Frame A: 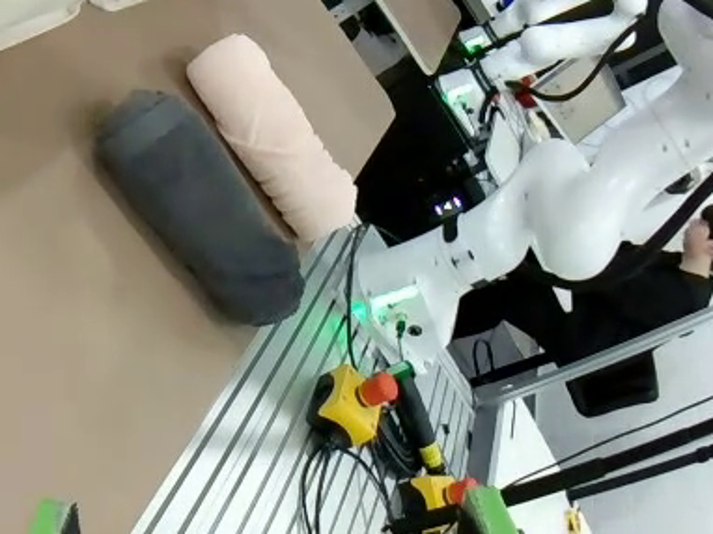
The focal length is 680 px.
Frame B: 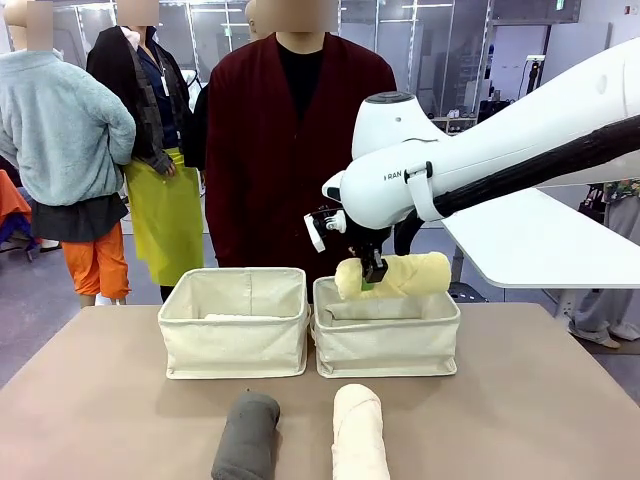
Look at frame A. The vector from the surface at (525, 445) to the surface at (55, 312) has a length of 110 centimeters.
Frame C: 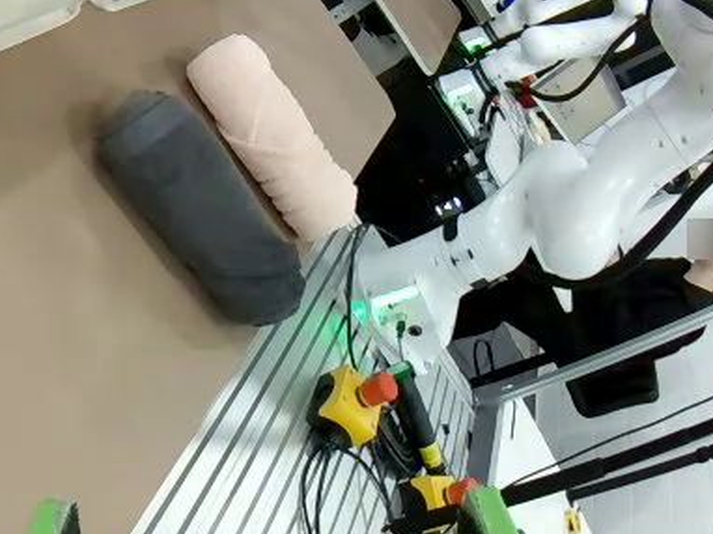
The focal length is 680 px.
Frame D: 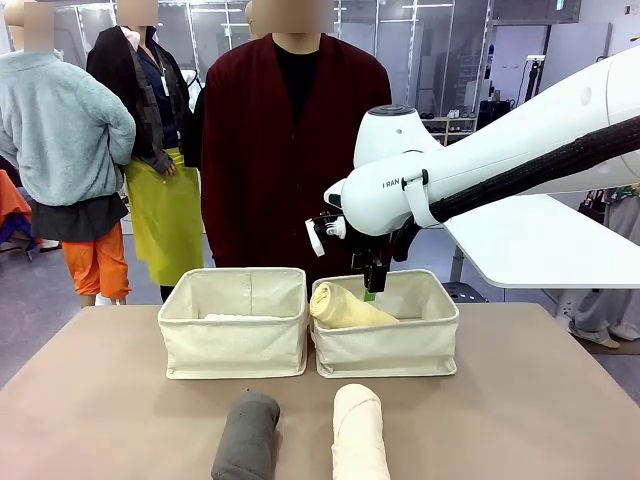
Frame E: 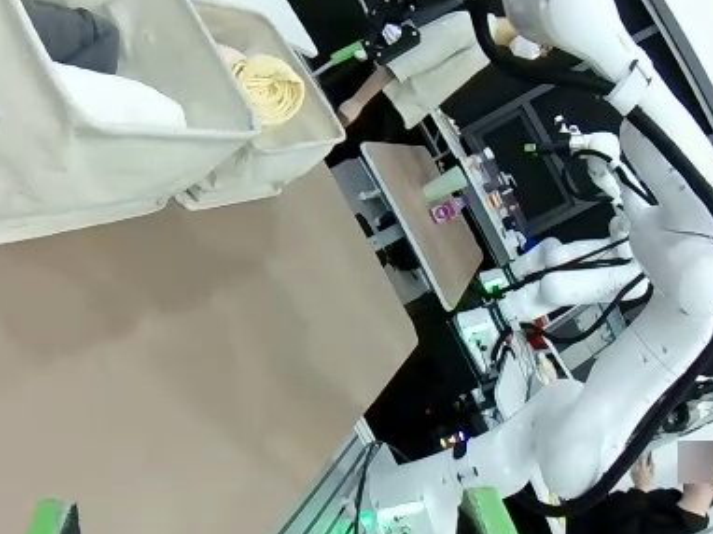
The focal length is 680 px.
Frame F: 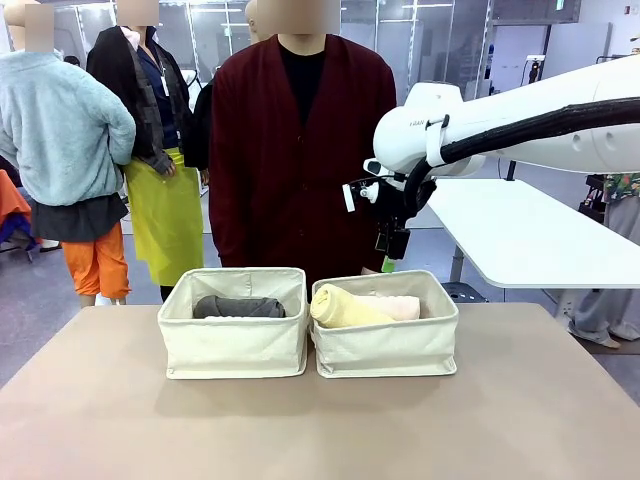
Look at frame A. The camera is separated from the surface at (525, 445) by 130 centimeters.
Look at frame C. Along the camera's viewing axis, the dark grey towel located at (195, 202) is 48 centimeters out.
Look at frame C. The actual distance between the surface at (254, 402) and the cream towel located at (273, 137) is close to 30 centimeters.
